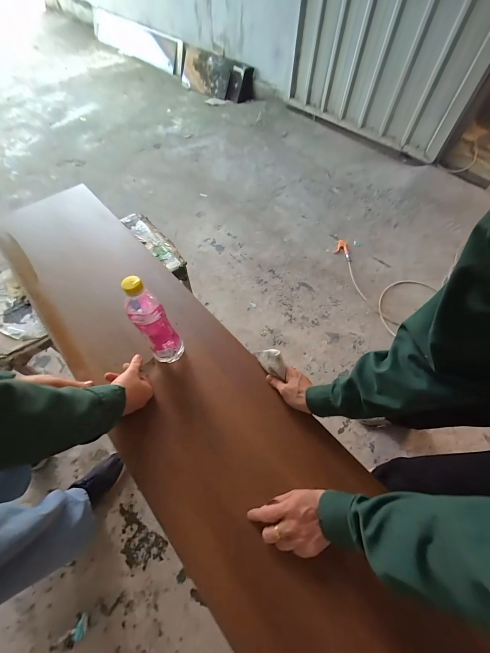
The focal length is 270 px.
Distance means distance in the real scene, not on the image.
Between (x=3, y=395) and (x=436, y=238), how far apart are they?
2083 millimetres

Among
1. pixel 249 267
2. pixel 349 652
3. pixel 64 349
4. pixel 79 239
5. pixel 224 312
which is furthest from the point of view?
pixel 249 267

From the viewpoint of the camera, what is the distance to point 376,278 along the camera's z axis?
1.54 meters

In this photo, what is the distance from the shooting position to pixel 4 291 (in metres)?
0.72

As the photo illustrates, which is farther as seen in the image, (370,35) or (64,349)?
(370,35)

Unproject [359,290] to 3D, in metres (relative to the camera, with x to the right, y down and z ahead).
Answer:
(0.646, -0.201, 1.512)

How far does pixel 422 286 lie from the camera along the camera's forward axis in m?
1.49

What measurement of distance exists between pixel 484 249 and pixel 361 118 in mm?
2587

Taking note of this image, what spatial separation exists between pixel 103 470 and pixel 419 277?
1.79m

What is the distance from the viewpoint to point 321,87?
7.035 feet

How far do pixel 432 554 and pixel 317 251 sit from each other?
5.181 feet

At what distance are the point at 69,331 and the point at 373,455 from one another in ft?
3.76

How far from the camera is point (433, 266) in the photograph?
1.54 meters

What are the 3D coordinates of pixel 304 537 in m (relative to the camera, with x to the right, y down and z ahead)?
(0.085, 0.302, 0.382)

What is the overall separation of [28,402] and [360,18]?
282.5cm

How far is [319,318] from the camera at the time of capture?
140.5 centimetres

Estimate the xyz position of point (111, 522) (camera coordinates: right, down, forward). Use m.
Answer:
(-0.482, 0.705, 0.963)

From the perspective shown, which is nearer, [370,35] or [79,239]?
[79,239]

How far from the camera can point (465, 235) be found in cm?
163.5

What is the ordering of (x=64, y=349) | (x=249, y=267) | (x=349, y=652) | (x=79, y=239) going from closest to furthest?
(x=349, y=652) < (x=64, y=349) < (x=79, y=239) < (x=249, y=267)

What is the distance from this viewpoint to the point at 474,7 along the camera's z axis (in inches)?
59.02

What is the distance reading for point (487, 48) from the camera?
61.40 inches

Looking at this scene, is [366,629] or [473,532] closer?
[473,532]
